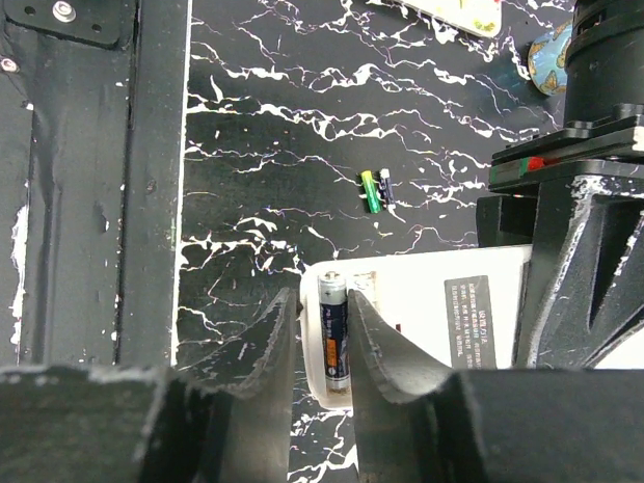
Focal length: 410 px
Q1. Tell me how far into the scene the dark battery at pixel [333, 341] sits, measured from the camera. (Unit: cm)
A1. About 14.2 centimeters.

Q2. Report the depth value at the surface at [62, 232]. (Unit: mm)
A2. Depth: 295 millimeters.

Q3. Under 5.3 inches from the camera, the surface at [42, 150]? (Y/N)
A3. N

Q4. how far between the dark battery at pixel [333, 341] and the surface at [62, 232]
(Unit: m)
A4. Straight line: 0.249 meters.

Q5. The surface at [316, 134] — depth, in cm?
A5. 39.8 centimeters from the camera.

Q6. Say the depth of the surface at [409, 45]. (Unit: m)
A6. Close to 0.459 meters.

